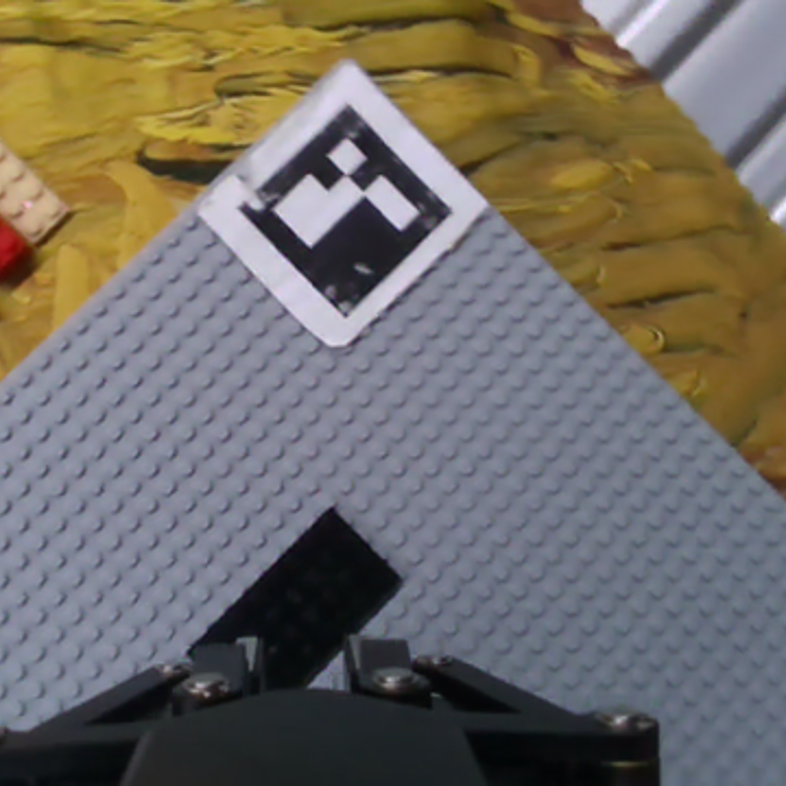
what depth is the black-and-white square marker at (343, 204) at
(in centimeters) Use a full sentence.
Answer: The range from the camera to the black-and-white square marker at (343, 204) is 32.3cm.
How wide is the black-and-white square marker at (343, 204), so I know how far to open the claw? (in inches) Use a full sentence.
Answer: The black-and-white square marker at (343, 204) measures 2.8in across.
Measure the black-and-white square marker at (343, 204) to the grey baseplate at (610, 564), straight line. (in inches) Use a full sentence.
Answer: The black-and-white square marker at (343, 204) and the grey baseplate at (610, 564) sit about 5.8in from each other.
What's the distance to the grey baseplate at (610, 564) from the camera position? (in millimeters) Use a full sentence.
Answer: From the viewpoint of this photo, the grey baseplate at (610, 564) is 324mm away.
